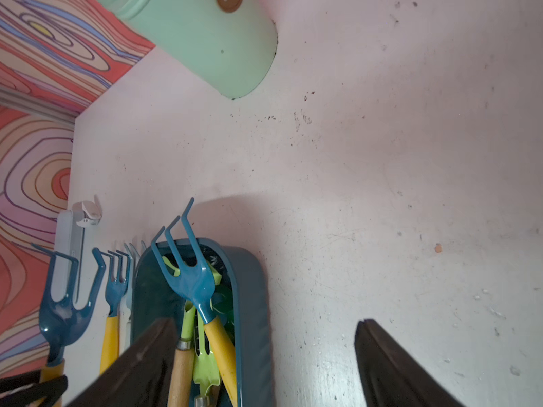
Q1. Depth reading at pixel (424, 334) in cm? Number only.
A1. 17.2

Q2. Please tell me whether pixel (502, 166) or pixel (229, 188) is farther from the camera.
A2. pixel (229, 188)

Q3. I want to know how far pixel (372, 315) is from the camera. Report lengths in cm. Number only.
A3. 19.3

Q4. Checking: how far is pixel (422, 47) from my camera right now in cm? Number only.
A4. 19.5

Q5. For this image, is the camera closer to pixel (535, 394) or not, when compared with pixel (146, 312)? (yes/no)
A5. Yes.

